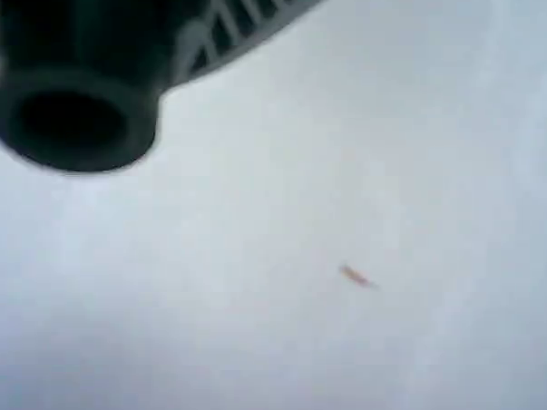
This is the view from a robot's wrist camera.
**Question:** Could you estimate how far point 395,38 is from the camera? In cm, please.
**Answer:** ~16.4 cm

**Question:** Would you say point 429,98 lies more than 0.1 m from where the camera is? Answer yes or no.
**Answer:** yes

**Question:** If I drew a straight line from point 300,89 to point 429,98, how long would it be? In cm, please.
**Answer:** ~5.3 cm

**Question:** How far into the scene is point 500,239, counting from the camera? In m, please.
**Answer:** ~0.198 m

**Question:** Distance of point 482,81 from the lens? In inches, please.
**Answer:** ~6.7 in

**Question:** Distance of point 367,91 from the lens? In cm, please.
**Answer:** ~17.1 cm

